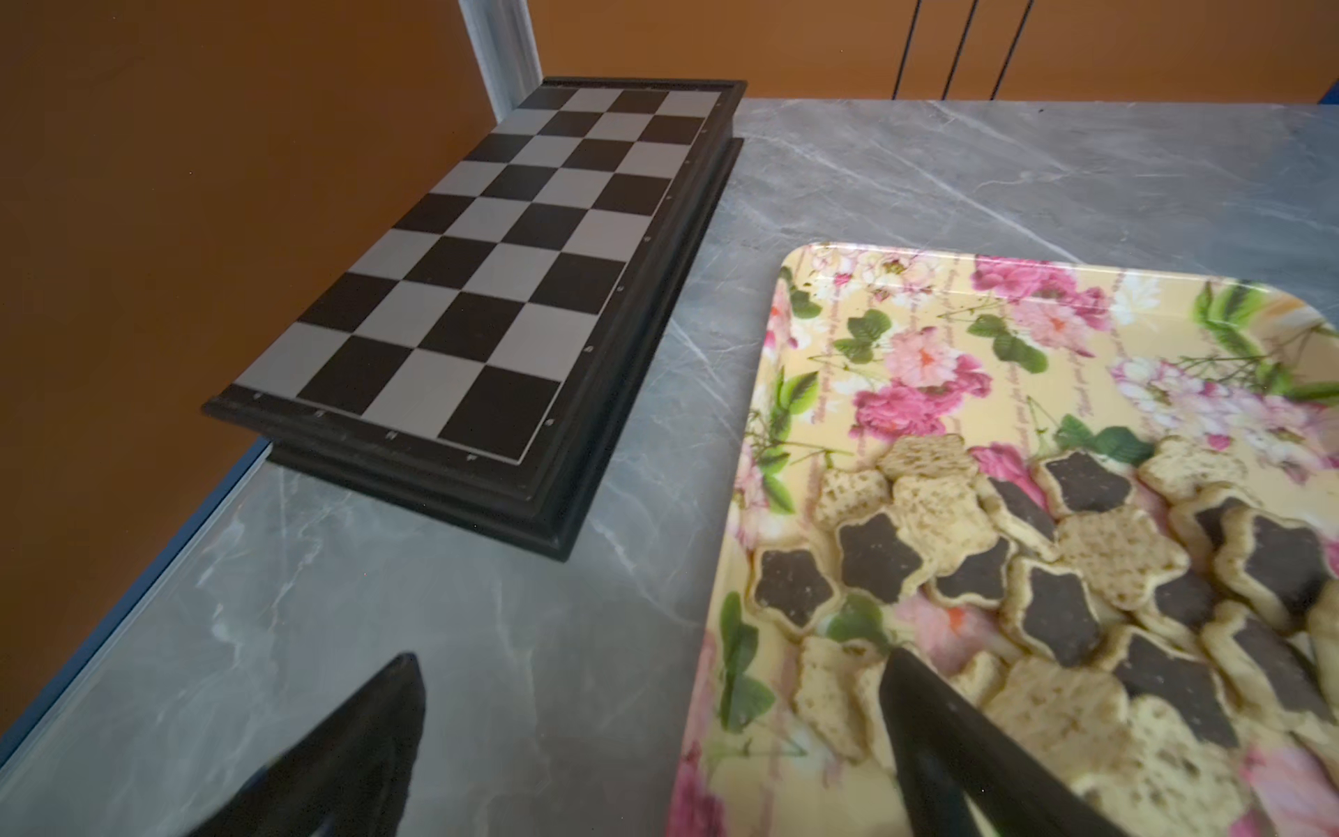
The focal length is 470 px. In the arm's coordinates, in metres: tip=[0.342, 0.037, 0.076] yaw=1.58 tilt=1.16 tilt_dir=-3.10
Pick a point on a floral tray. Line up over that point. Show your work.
Floral tray: at (1025, 356)
Spot straight below the gripper: (669, 725)
Error right in the picture ≈ 0.161 m
Error up in the picture ≈ 0.127 m
Picture right, in the arm's axes = (cos(yaw), sin(yaw)) = (cos(1.58), sin(1.58)) = (-0.009, 1.000)
Picture up, in the arm's axes = (-sin(yaw), cos(yaw)) = (-1.000, -0.009)
Move = error right * picture right + error up * picture up = 0.161 * (-0.009, 1.000) + 0.127 * (-1.000, -0.009) = (-0.128, 0.160) m
New position = tip + move = (0.342, 0.037) + (-0.128, 0.160) = (0.214, 0.197) m
Distance to move = sqrt((-0.128)^2 + 0.160^2) = 0.205 m
Lined up already (within 0.02 m)? 0.205 >= 0.02, so no
